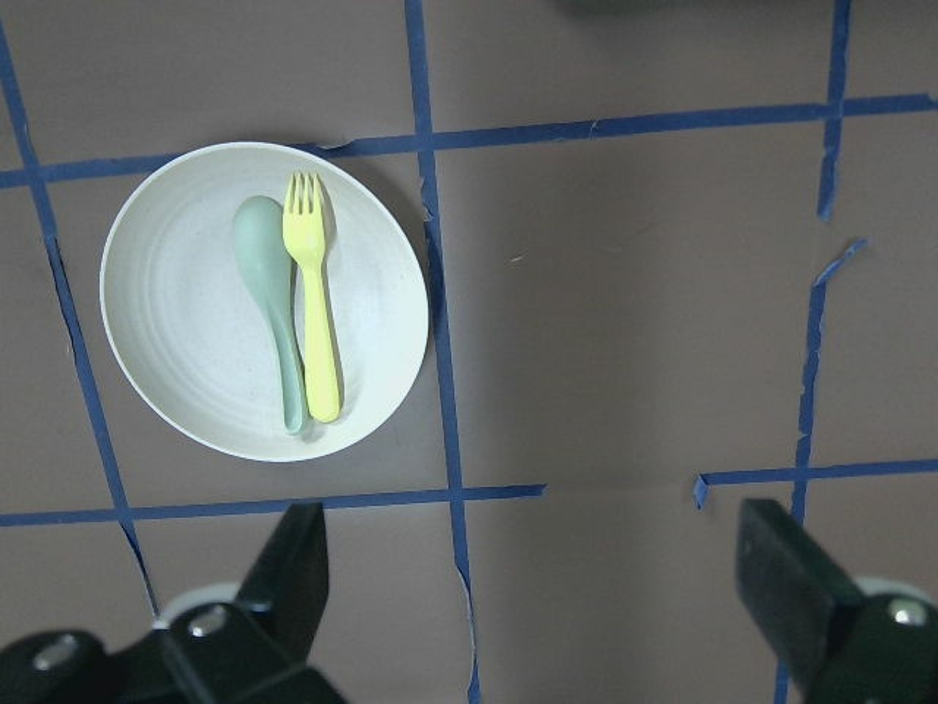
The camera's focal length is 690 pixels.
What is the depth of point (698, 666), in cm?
52.6
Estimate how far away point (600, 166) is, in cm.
40.9
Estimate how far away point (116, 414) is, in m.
0.47
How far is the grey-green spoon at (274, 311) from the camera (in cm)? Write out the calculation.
Physical size: about 14.7 cm
Opposite edges: (251, 199), (299, 430)
Apparent size = sqrt((299 - 251)^2 + (430 - 199)^2) = 236 px
Depth = focal length * physical size / apparent size = 690 * 14.7 / 236 = 43.0 cm
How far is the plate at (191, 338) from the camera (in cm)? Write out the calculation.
Physical size: about 19.7 cm
Opposite edges: (143, 182), (382, 421)
Apparent size = sqrt((382 - 143)^2 + (421 - 182)^2) = 338 px
Depth = focal length * physical size / apparent size = 690 * 19.7 / 338 = 40.2 cm
